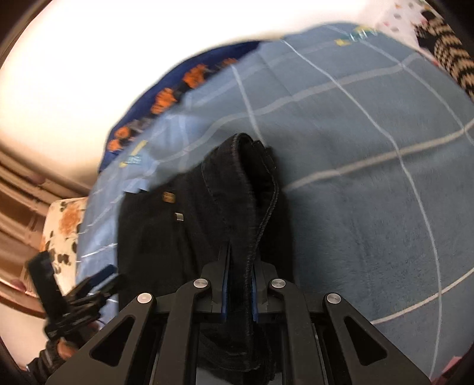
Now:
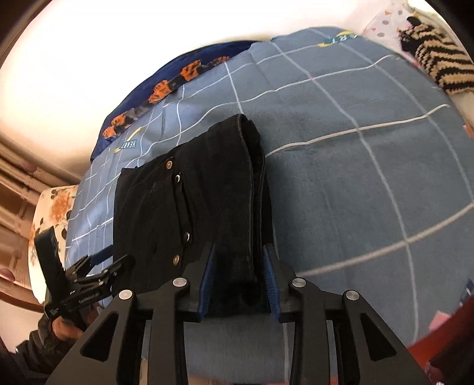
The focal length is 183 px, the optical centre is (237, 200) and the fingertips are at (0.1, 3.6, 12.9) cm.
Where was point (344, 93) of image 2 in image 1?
[375, 102]
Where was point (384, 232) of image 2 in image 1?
[421, 285]
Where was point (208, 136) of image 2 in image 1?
[204, 167]
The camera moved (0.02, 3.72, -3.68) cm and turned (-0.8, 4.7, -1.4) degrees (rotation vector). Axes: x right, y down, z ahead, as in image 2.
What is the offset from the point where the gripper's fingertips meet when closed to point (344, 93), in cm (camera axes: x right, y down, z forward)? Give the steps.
In image 1: (375, 102)
Lens distortion: too large to triangulate
Estimated depth ≈ 18.3 cm
Right of the camera ≈ 14.3 cm
Down from the camera ≈ -14.4 cm
Offset = (right, down, depth) − fingertips = (14.3, -14.4, 18.3) − (0.1, 3.6, 12.9) = (14.2, -18.0, 5.4) cm
Would the fingertips close on that exact spot? no
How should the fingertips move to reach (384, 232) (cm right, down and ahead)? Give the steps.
In image 1: (421, 285)
Lens distortion: too large to triangulate
Estimated depth ≈ 11.9 cm
Right of the camera ≈ 12.8 cm
Down from the camera ≈ 2.8 cm
Offset = (right, down, depth) − fingertips = (12.8, 2.8, 11.9) − (0.1, 3.6, 12.9) = (12.7, -0.8, -1.0) cm
Would the fingertips close on that exact spot? no
